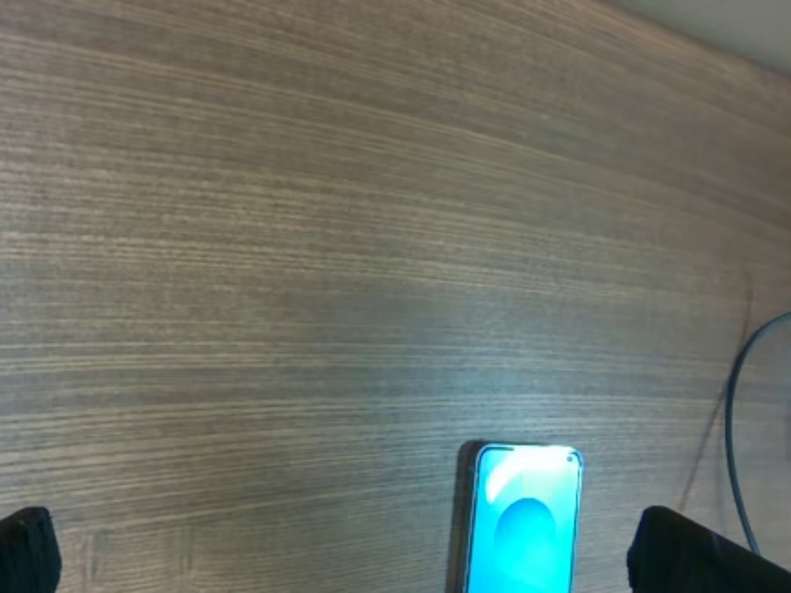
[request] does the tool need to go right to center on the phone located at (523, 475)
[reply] Yes
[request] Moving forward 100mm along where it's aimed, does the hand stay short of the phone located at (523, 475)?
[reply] Yes
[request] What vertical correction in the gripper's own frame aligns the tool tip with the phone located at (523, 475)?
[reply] 129mm down
